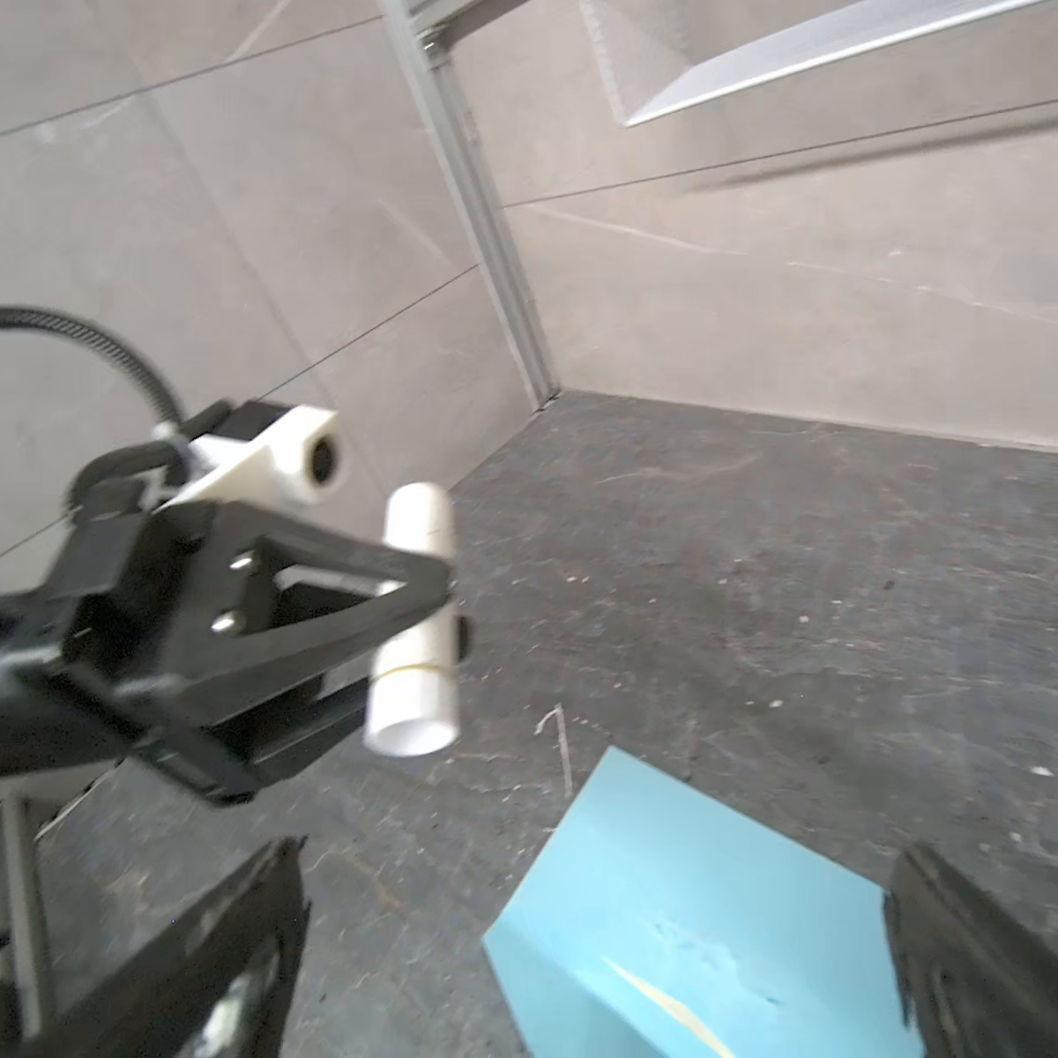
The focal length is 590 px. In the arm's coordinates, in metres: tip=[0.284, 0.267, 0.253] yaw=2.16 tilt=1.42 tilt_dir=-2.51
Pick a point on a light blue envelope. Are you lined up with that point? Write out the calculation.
Light blue envelope: pixel (669, 915)
Spot straight below the gripper: below the picture
Error right in the picture ≈ -0.025 m
Error up in the picture ≈ 0.094 m
Picture right, in the arm's axes = (cos(yaw), sin(yaw)) = (cos(2.16), sin(2.16)) = (-0.556, 0.831)
Picture up, in the arm's axes = (-sin(yaw), cos(yaw)) = (-0.831, -0.556)
Move = error right × picture right + error up × picture up = -0.025 × (-0.556, 0.831) + 0.094 × (-0.831, -0.556) = (-0.064, -0.073) m
New position = tip + move = (0.284, 0.267) + (-0.064, -0.073) = (0.220, 0.194) m
Length of the move = √((-0.064)² + (-0.073)²) = 0.097 m
Lined up (within 0.02 m)? 0.097 ≥ 0.02, so no
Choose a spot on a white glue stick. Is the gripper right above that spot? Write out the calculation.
White glue stick: pixel (413, 706)
Spot straight below the gripper: below the picture
Error right in the picture ≈ -0.062 m
Error up in the picture ≈ 0.067 m
Picture right, in the arm's axes = (cos(yaw), sin(yaw)) = (cos(2.16), sin(2.16)) = (-0.556, 0.831)
Picture up, in the arm's axes = (-sin(yaw), cos(yaw)) = (-0.831, -0.556)
Move = error right × picture right + error up × picture up = -0.062 × (-0.556, 0.831) + 0.067 × (-0.831, -0.556) = (-0.021, -0.089) m
New position = tip + move = (0.284, 0.267) + (-0.021, -0.089) = (0.263, 0.178) m
Length of the move = √((-0.021)² + (-0.089)²) = 0.091 m
Lined up (within 0.02 m)? 0.091 ≥ 0.02, so no
